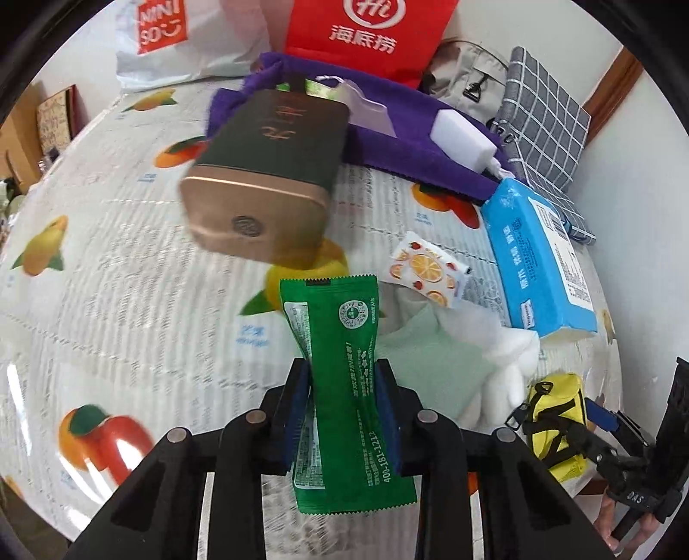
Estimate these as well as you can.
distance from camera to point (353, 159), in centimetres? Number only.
21.6
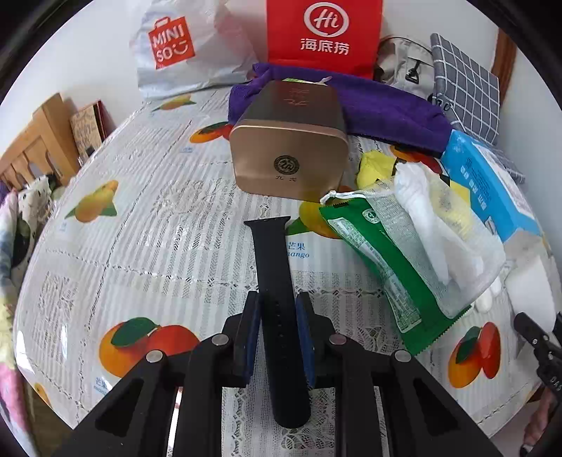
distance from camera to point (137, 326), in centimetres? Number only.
11.3
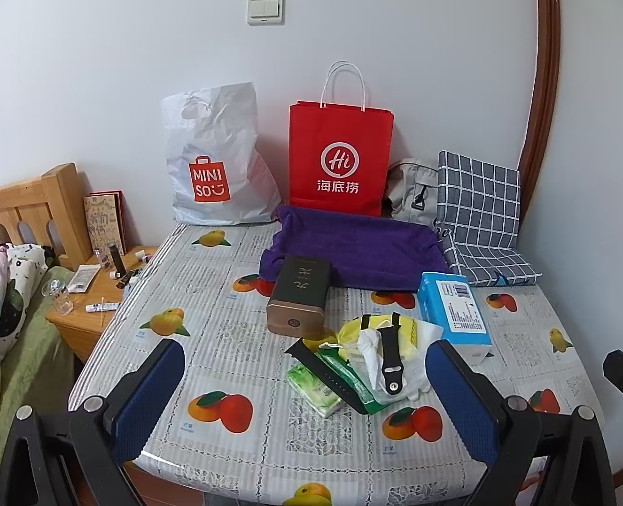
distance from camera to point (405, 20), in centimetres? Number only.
52.1
